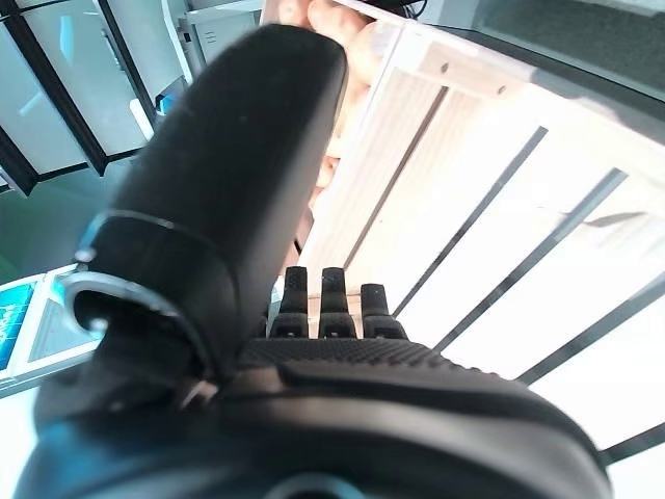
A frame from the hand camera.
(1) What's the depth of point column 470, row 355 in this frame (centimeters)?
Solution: about 34.5 centimeters
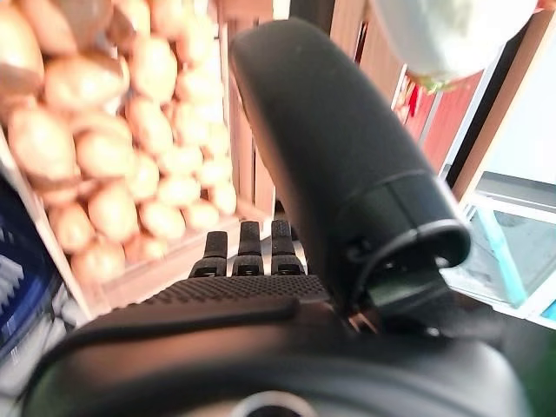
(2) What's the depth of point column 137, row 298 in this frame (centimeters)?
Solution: about 41.3 centimeters
